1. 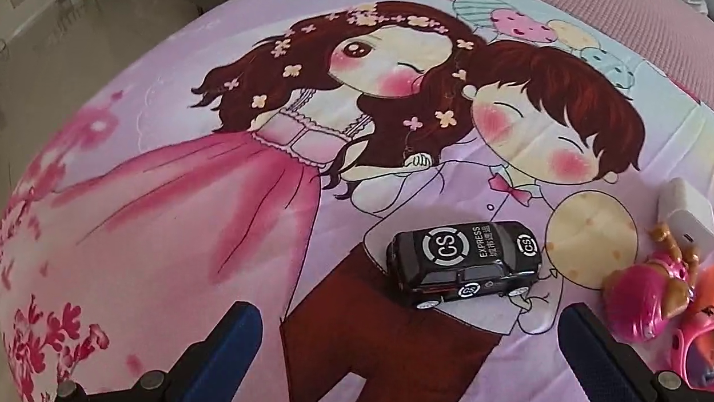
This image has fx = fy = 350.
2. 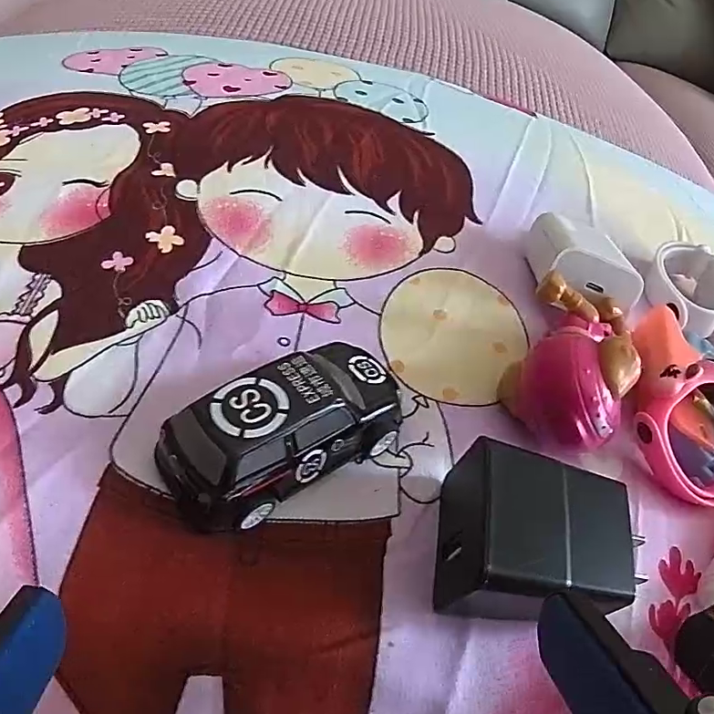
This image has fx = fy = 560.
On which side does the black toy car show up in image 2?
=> left
